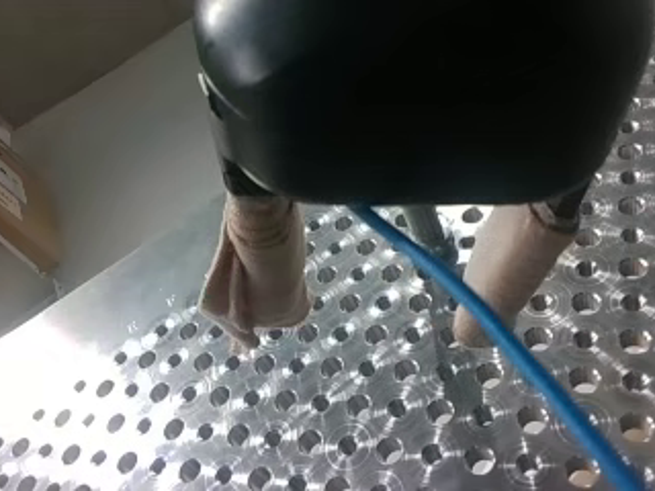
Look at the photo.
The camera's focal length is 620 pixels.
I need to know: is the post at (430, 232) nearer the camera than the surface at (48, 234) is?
Yes
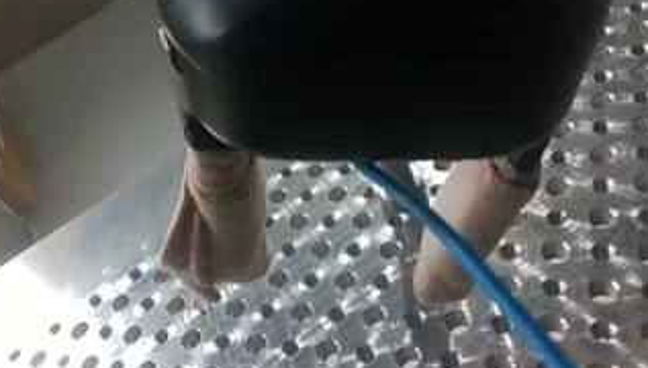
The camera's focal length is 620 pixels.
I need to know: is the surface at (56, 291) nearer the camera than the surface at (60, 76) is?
Yes
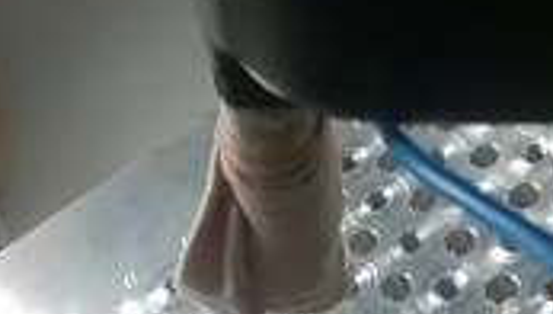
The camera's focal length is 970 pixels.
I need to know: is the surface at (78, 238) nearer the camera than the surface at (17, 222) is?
Yes
